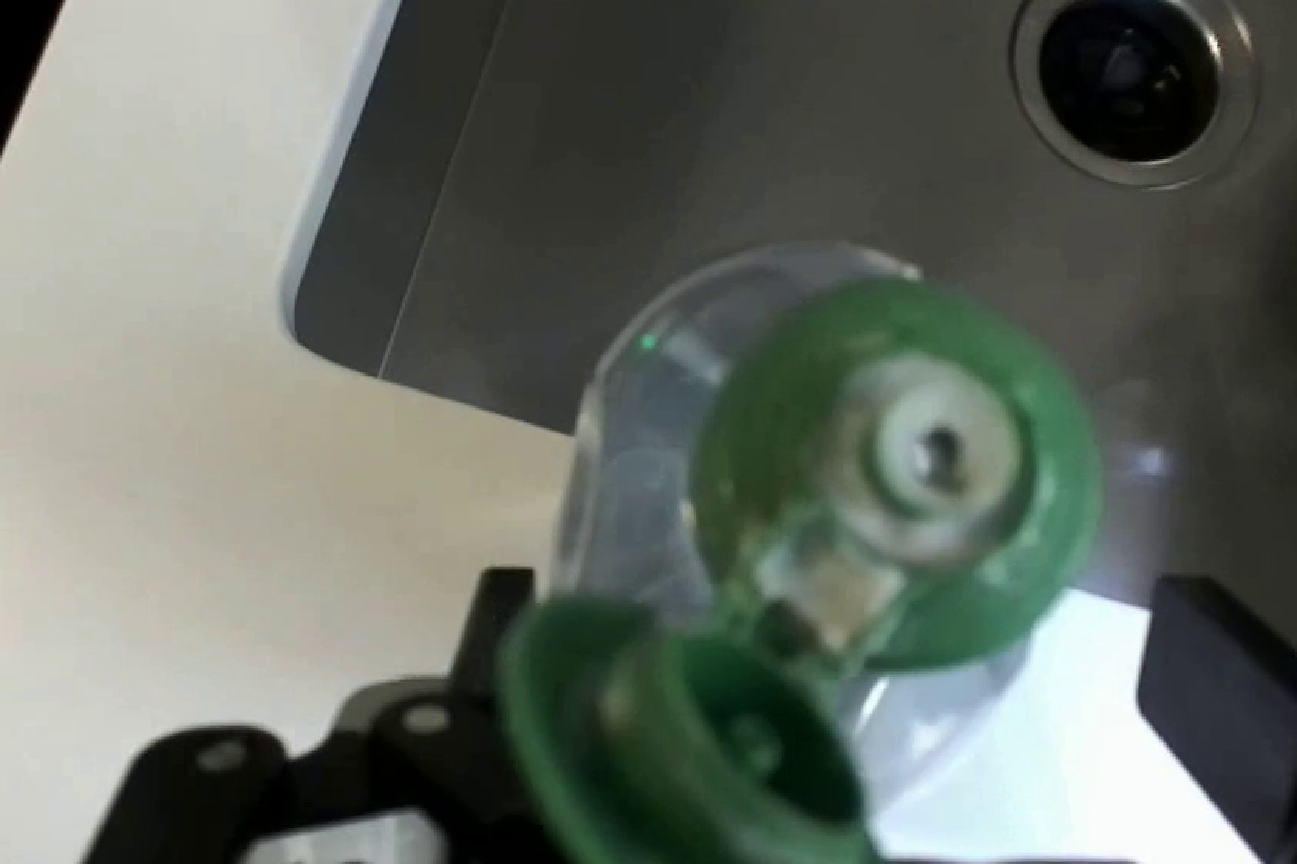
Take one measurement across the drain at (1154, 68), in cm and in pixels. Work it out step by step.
True span ≈ 11.7 cm
Edges: (1014, 68), (1252, 68)
Span in pixels = 1252 − 1014 = 238 px
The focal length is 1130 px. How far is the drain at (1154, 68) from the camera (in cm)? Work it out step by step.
Depth = focal length × true span / span in pixels = 1130 × 11.7 / 238 = 55.6 cm
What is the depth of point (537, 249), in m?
0.49
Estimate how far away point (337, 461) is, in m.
0.30
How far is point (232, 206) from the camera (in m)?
0.31
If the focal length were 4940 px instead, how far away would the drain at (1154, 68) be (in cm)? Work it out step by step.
Depth = focal length × true span / span in pixels = 4940 × 11.7 / 238 = 242.8 cm
